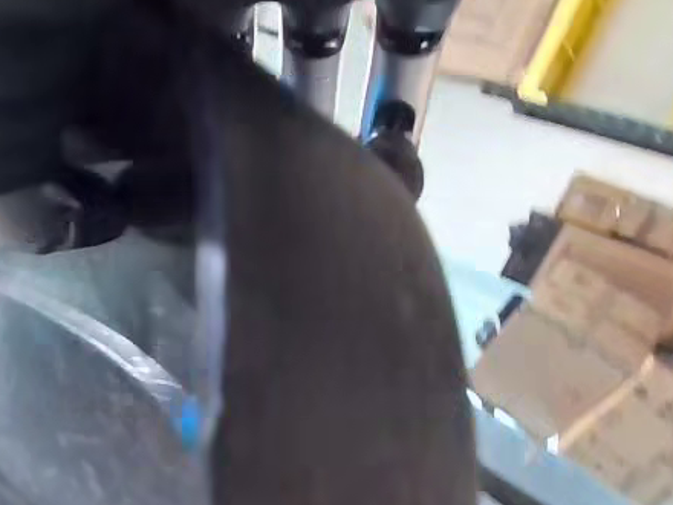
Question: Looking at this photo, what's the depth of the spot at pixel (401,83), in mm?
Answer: approx. 129 millimetres

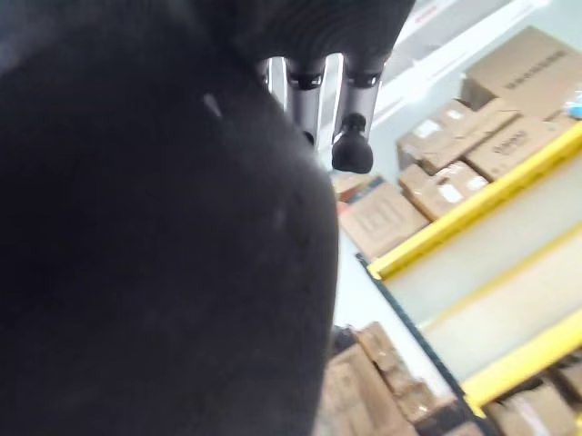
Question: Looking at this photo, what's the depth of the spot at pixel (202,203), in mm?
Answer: approx. 59 millimetres

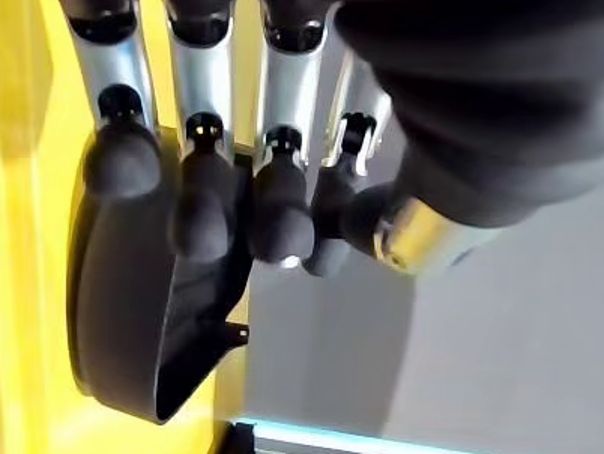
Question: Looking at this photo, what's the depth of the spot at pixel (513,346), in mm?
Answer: approx. 856 millimetres

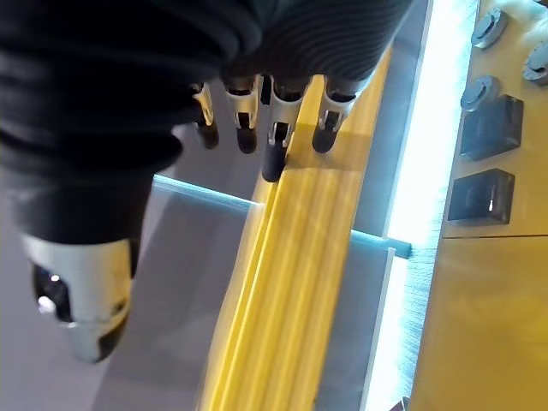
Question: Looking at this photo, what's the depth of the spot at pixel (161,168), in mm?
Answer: approx. 66 millimetres

